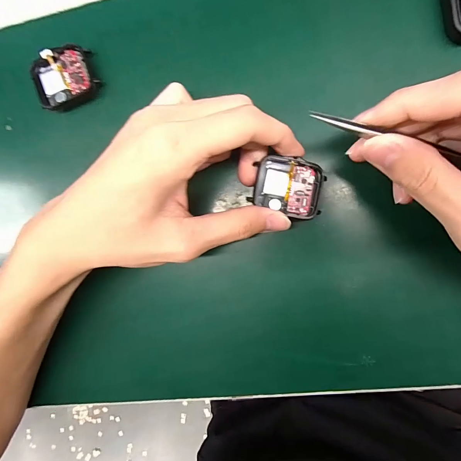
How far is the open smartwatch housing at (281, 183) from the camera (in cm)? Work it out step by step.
Edges: (256, 162), (324, 181)
Actual size ~ 4.6 cm
Size in pixels = sqrt((324 - 256)**2 + (181 - 162)**2) = 71 px
Focal length ~ 290 px
Distance = focal length * actual size / size in pixels = 290 * 4.6 / 71 = 18.8 cm
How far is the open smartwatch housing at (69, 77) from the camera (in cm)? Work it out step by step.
Edges: (46, 48), (66, 111)
Actual size ~ 4.7 cm
Size in pixels = sqrt((66 - 46)**2 + (111 - 48)**2) = 66 px
Distance = focal length * actual size / size in pixels = 290 * 4.7 / 66 = 20.7 cm
